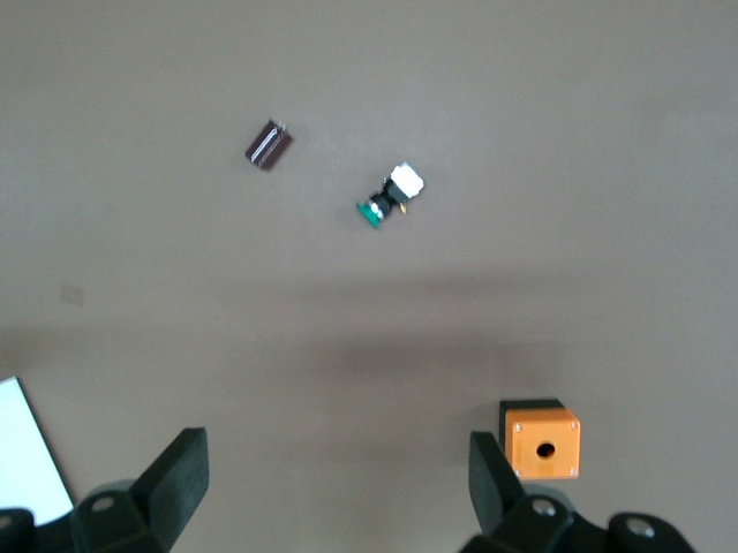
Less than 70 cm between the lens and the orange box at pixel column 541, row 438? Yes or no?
yes
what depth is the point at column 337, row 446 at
Estimated at 58.8 cm.
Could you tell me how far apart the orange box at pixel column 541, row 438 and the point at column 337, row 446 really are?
25.6 cm or so.
